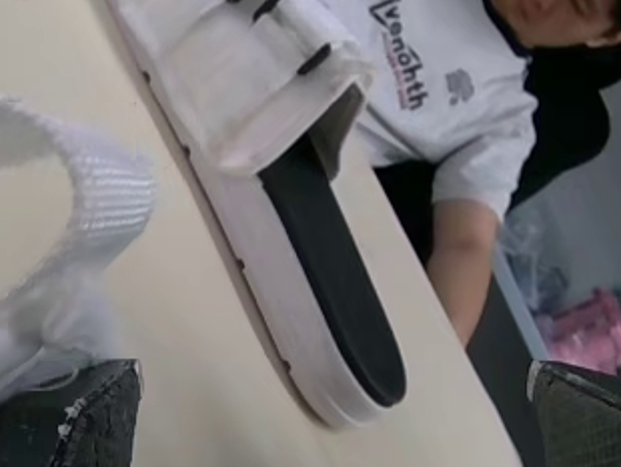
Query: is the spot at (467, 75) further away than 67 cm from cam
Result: yes
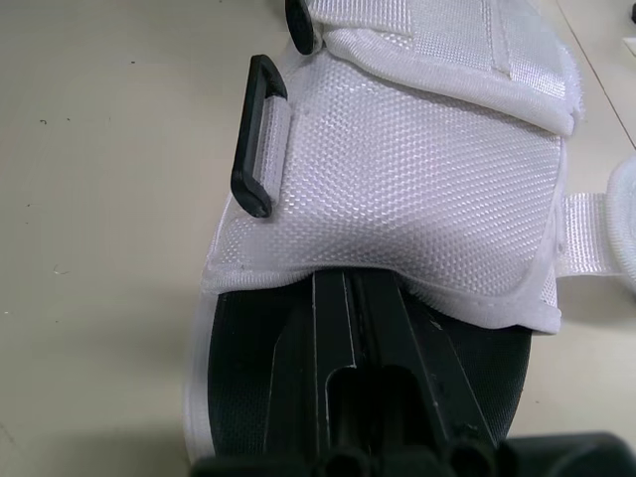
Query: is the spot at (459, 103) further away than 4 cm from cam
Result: yes
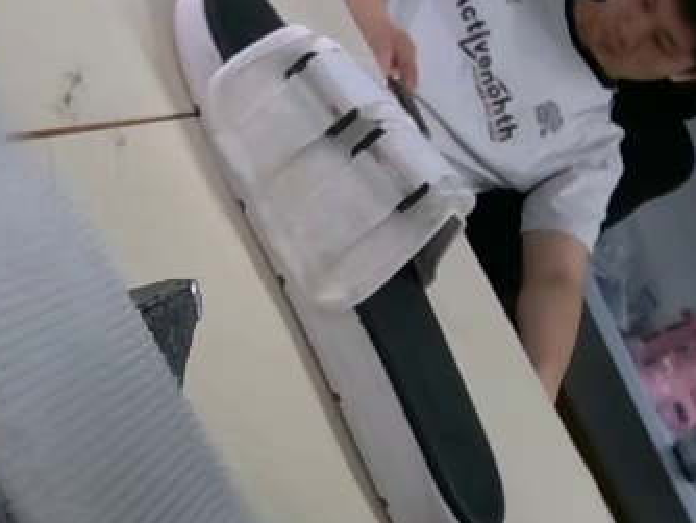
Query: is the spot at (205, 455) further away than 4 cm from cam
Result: yes
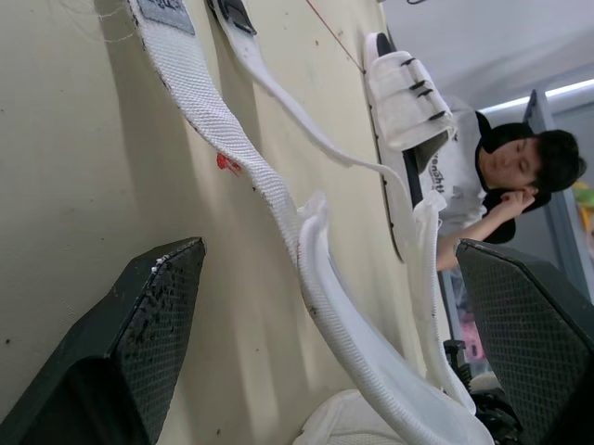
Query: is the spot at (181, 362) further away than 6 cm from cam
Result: yes
